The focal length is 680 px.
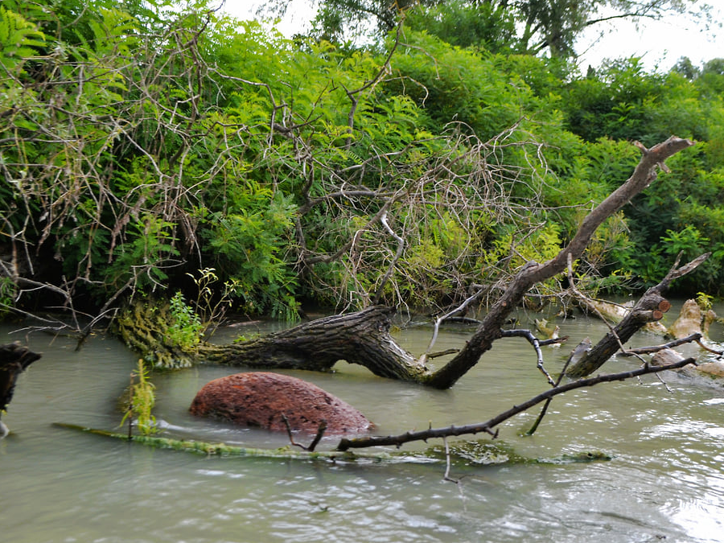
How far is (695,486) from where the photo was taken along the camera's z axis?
12.1ft

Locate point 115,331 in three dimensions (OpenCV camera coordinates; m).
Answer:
(-2.62, 0.65, 7.51)

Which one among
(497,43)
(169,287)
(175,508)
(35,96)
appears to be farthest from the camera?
(497,43)

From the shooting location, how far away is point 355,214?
9.24 m

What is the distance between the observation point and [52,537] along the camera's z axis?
2.88m

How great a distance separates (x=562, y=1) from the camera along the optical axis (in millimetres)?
21572

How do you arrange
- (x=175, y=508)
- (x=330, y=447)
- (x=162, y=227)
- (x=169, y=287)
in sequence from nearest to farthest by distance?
(x=175, y=508) < (x=330, y=447) < (x=162, y=227) < (x=169, y=287)

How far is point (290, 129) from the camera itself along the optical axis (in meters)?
6.95

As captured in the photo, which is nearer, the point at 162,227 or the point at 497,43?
the point at 162,227

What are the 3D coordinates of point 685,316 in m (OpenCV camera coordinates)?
(4.44, 0.62, 9.07)

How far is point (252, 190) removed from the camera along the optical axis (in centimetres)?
808

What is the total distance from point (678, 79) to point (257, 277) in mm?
14300

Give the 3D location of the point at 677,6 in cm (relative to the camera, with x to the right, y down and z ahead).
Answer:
(1020, -855, 2169)

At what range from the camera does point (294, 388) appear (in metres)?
4.78

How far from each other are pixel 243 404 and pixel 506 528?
2.20 meters

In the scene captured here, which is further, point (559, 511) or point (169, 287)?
point (169, 287)

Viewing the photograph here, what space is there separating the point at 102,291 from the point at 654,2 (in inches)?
816

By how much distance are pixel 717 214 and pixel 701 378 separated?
8.81 metres

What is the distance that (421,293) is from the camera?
9.78 m

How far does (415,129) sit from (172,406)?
6.74 meters

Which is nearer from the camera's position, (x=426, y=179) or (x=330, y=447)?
(x=330, y=447)

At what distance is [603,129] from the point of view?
17101mm

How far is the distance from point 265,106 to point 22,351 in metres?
5.35
